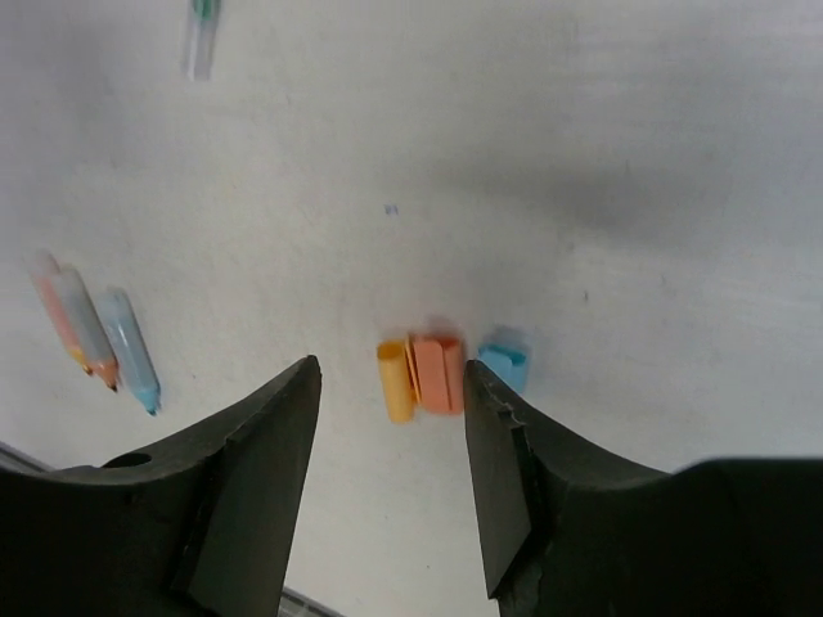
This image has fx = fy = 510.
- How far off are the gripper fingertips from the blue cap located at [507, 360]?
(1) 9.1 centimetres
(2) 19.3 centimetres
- (1)
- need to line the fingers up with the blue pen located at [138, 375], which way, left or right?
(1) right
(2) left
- (2)
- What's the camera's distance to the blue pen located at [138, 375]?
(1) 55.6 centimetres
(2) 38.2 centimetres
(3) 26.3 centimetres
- (2)
